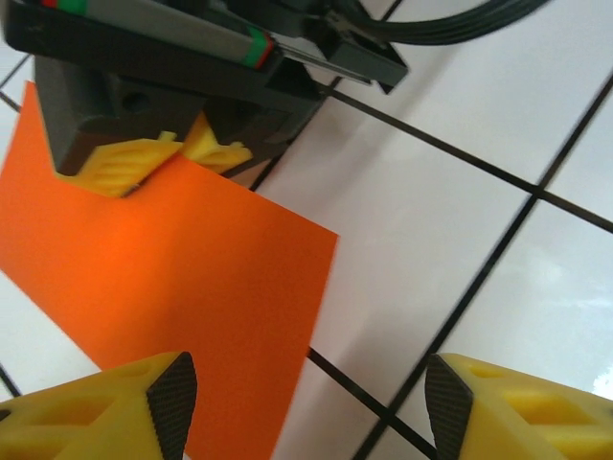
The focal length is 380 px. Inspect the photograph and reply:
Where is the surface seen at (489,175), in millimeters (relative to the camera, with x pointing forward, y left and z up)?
(149, -73, 22)

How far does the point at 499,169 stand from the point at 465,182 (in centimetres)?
1.4

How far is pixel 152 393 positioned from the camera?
0.07 metres

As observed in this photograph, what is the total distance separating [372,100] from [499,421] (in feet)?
0.47

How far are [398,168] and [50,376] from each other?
18.2 centimetres

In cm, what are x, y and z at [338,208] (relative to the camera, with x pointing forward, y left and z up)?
(16.1, -1.4, 1.0)

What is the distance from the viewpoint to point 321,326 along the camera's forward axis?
0.15 m

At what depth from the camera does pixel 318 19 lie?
87mm

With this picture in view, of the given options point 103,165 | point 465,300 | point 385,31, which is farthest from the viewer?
point 465,300

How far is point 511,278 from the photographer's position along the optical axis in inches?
5.36

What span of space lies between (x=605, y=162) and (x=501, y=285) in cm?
6.1

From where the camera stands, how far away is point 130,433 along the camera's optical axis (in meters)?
0.06

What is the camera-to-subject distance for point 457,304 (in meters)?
0.14

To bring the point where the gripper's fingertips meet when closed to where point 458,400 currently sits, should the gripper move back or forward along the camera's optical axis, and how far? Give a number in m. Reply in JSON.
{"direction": "back", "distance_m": 0.018}

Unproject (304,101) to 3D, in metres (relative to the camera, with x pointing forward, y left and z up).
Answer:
(0.101, 0.000, 0.035)

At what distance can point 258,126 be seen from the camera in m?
0.11

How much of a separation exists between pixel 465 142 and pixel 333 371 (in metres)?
0.11

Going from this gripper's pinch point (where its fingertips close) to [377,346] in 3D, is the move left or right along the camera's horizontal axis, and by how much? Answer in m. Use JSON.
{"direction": "right", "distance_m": 0.026}

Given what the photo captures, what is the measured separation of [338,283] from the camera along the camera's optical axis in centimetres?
15.1

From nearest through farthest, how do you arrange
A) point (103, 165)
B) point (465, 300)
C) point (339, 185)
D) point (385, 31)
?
point (385, 31) → point (103, 165) → point (465, 300) → point (339, 185)

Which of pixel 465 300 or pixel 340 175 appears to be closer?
pixel 465 300

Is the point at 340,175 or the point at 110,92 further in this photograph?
the point at 340,175

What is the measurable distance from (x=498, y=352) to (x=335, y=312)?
5.9cm

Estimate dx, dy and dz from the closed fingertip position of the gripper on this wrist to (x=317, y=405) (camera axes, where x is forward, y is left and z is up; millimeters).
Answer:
(46, -3, -30)

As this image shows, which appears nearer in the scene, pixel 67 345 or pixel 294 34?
pixel 294 34

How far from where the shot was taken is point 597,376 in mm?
121

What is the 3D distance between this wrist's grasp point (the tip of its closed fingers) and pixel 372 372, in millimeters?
53
